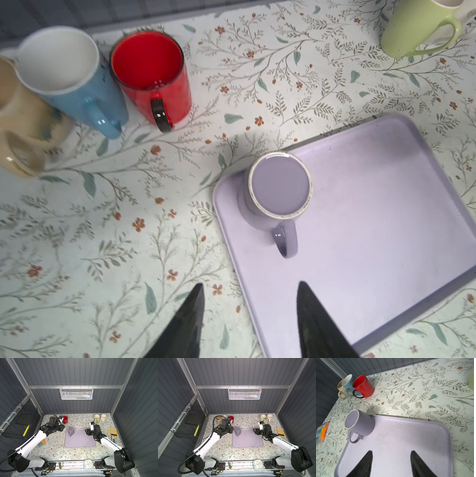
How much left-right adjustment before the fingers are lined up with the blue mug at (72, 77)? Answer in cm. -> My estimate is 23.7 centimeters to the left.
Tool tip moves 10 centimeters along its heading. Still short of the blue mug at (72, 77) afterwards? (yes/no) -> Yes
